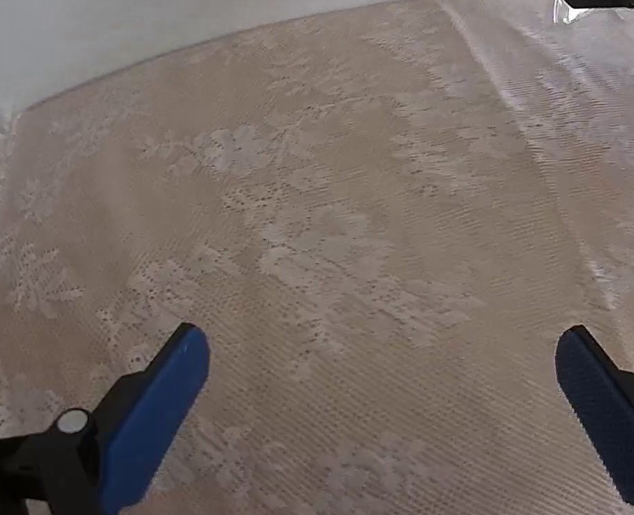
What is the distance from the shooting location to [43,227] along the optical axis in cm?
18.9

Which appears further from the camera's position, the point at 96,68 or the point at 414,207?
the point at 96,68

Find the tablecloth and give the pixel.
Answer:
(353, 215)

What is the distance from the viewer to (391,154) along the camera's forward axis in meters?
0.19

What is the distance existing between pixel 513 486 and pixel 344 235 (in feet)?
0.40

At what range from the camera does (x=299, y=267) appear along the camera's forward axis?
0.569 feet

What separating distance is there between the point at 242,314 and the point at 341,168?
0.259ft

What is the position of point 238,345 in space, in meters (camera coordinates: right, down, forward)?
(-0.030, 0.034, 0.161)

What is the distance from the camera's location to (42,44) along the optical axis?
0.673ft

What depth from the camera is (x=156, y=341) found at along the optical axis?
163mm

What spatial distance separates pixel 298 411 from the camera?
150 millimetres

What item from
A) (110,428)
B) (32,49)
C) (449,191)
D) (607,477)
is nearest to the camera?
(110,428)

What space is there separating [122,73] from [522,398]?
0.28m

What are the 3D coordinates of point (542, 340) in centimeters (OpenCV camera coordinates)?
(8.8, 3.5, 15.3)

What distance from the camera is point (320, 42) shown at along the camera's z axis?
0.23 m

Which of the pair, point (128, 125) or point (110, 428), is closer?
point (110, 428)

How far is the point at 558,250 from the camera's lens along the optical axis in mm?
168

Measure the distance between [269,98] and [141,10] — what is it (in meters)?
0.10
